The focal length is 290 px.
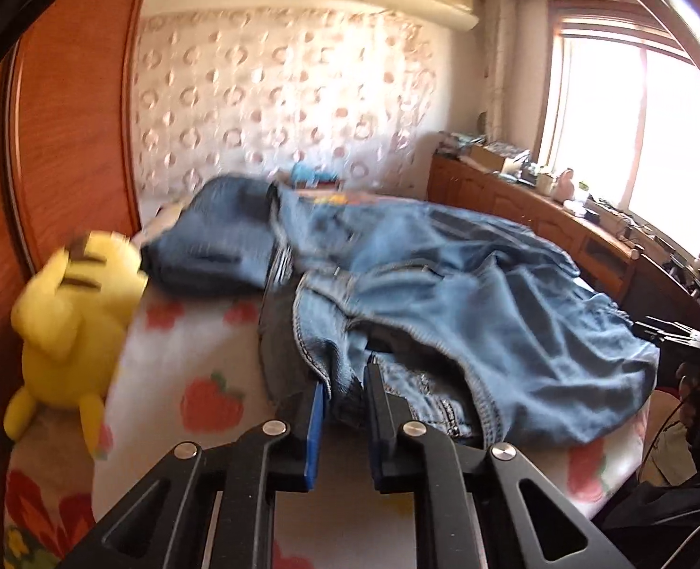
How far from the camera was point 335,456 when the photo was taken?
15.3 centimetres

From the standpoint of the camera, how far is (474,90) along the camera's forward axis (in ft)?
6.21

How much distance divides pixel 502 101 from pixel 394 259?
2.21 m

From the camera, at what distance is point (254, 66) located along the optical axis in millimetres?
1444

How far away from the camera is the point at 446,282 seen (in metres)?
0.28

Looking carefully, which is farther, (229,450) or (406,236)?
(406,236)

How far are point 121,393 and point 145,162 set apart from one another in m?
2.08

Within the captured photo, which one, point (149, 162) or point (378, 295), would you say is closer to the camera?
point (378, 295)

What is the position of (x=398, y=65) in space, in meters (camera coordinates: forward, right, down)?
(1.670, 0.352, -1.594)

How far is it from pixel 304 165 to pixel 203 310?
1.93m

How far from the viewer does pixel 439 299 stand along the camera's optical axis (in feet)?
0.83

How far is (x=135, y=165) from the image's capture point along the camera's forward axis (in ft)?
4.97

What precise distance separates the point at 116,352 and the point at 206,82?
1.84 meters

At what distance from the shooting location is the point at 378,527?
118mm

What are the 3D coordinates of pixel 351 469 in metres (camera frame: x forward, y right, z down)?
(0.146, 0.001, 0.107)

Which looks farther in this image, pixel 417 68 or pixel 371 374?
pixel 417 68

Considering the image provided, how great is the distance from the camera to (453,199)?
6.562ft

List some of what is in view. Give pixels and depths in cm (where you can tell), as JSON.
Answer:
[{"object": "strawberry-print sheet", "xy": [201, 363], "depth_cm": 19.4}, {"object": "yellow plush toy", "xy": [68, 325]}, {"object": "pants", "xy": [470, 315], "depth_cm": 25.1}]
